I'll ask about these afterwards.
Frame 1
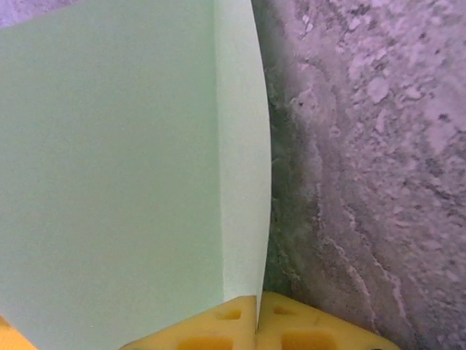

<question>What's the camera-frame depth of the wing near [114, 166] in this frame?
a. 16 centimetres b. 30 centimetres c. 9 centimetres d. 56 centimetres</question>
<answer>c</answer>
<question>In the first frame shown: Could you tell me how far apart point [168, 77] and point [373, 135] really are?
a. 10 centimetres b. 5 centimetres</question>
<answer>b</answer>
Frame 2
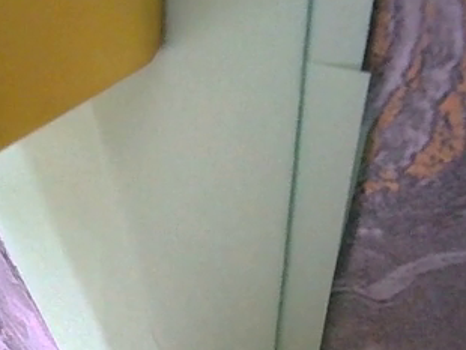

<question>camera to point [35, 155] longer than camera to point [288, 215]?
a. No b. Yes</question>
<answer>b</answer>
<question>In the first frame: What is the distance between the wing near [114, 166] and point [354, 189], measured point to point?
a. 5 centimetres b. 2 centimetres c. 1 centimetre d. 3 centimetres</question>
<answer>a</answer>
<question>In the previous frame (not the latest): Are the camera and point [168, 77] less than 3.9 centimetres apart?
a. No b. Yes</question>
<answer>a</answer>
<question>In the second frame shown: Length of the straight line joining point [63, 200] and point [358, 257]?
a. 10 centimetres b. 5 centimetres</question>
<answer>b</answer>
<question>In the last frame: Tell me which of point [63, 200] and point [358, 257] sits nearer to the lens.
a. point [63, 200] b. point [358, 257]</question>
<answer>b</answer>
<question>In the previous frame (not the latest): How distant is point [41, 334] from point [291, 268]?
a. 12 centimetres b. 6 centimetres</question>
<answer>b</answer>
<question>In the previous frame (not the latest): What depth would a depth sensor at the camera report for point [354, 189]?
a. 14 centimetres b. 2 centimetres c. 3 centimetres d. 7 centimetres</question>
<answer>d</answer>
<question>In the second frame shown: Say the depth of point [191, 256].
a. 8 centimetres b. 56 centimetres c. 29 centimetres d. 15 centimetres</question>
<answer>a</answer>
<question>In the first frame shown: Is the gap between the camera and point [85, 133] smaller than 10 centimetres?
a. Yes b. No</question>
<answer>a</answer>
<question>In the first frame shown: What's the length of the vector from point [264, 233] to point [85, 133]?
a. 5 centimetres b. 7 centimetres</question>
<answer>a</answer>
